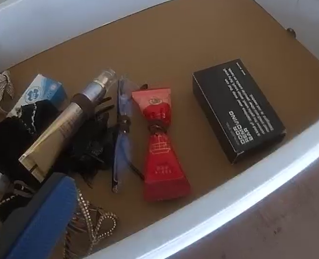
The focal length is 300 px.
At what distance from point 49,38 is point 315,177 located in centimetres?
37.0

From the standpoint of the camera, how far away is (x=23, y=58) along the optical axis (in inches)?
14.80

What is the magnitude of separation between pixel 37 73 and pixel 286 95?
12.67 inches

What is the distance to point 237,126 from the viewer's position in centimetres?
28.2

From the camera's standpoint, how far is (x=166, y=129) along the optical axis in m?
0.318

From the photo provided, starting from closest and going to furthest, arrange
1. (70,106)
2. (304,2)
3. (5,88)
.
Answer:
(70,106)
(304,2)
(5,88)

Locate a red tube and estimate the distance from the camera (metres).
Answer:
(162, 150), 0.292 metres

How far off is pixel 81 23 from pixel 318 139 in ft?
1.068

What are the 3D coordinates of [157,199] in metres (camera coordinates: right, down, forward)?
(-0.003, 0.068, 0.282)

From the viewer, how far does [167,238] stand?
170 mm

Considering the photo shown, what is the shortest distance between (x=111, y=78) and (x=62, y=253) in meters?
0.199

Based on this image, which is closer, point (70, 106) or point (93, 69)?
point (70, 106)

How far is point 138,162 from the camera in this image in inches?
12.06

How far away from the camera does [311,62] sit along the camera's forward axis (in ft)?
1.145

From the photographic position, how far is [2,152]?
0.896 ft

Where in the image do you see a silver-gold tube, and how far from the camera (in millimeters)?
(68,126), 286 millimeters

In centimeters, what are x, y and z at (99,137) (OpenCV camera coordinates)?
(-6.2, 0.9, 30.4)

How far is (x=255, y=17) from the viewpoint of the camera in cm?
39.4

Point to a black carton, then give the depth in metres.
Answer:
(240, 109), 0.291 metres

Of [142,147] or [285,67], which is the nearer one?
[142,147]
